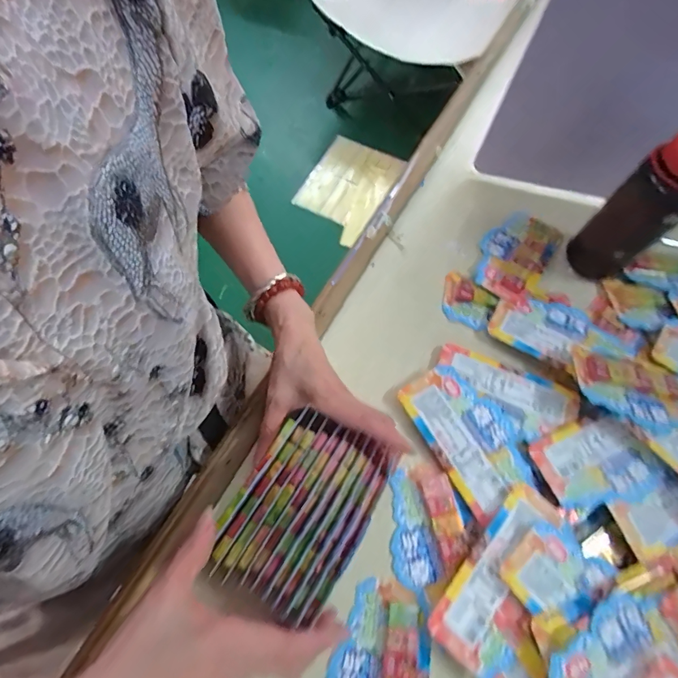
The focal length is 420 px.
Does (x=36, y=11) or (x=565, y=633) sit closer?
(x=36, y=11)

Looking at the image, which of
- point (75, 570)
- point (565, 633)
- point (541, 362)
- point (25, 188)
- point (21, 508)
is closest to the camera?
point (25, 188)

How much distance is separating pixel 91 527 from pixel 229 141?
0.897 feet

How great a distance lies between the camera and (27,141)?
14.8 centimetres

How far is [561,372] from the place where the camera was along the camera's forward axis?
425mm

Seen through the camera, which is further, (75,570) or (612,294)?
(612,294)

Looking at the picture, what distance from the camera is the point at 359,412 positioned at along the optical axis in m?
0.342

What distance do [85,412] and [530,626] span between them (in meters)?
0.351

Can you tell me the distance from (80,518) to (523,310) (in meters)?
0.432

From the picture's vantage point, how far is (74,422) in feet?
0.677

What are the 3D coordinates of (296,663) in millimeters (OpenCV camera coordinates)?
(-27, 204, 263)

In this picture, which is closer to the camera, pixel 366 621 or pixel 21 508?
pixel 21 508

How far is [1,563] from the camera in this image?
20.5cm

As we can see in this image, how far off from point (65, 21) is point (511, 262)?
1.468 ft

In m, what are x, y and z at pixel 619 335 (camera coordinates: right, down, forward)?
(0.302, -0.003, 0.450)

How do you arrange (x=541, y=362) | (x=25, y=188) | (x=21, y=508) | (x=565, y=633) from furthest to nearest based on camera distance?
1. (x=541, y=362)
2. (x=565, y=633)
3. (x=21, y=508)
4. (x=25, y=188)

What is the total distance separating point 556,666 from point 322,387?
0.882ft

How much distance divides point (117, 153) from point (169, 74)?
0.206 ft

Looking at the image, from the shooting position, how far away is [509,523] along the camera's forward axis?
1.165 ft

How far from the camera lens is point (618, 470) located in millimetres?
384

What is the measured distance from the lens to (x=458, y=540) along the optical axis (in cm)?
36.0

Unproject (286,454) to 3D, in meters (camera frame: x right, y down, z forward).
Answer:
(-0.045, 0.098, 0.355)

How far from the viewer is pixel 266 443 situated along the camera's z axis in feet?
1.177
